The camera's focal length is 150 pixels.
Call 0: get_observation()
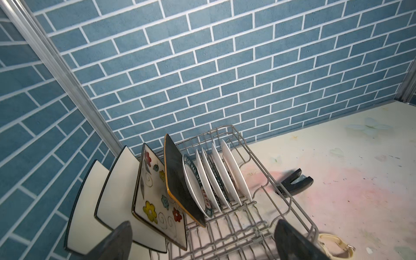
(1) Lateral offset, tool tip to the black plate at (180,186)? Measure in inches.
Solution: left by 2.2 inches
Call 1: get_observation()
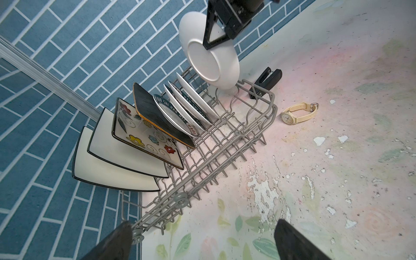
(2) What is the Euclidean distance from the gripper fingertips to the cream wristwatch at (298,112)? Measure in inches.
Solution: 13.9 inches
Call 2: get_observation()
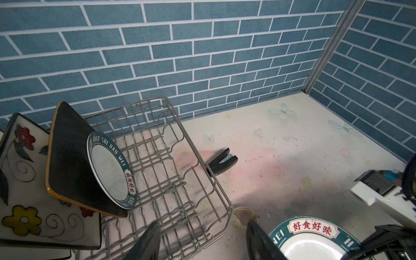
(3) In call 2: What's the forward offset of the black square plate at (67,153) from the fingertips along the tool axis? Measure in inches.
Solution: 6.0 inches
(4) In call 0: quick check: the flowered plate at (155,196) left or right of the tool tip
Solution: left
